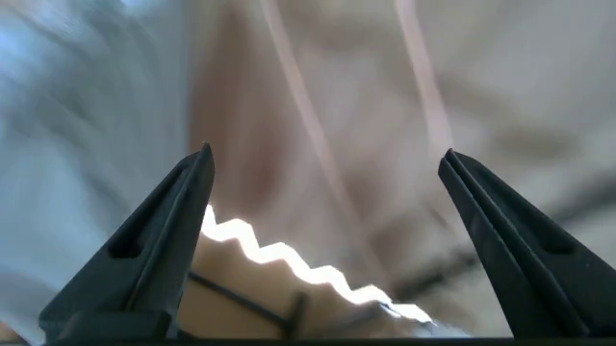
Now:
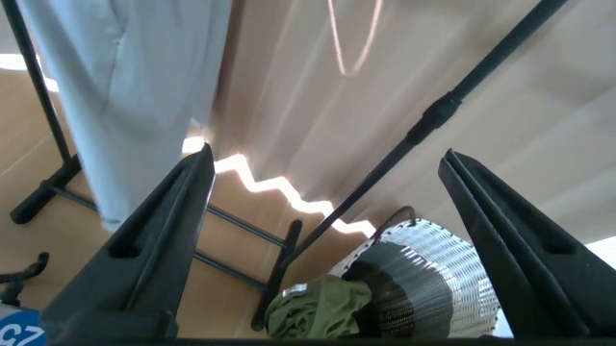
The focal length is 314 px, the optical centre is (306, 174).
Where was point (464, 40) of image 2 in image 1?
[484, 152]
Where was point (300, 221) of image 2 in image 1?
[307, 294]
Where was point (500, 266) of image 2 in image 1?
on the gripper
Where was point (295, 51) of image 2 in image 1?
[300, 149]
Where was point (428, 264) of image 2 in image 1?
out of view
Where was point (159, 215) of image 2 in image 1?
on the gripper
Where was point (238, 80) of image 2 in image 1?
[240, 169]
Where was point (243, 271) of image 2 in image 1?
out of view
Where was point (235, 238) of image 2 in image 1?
[237, 320]
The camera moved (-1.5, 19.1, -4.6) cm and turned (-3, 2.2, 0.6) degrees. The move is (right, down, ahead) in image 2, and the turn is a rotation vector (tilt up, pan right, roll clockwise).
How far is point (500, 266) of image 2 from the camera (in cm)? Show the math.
Match in image 1: it moves with the camera, so can't triangulate
Estimated depth ≈ 10.2 cm
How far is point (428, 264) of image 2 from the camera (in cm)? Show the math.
Match in image 1: out of view, so can't triangulate
Estimated depth ≈ 92.6 cm
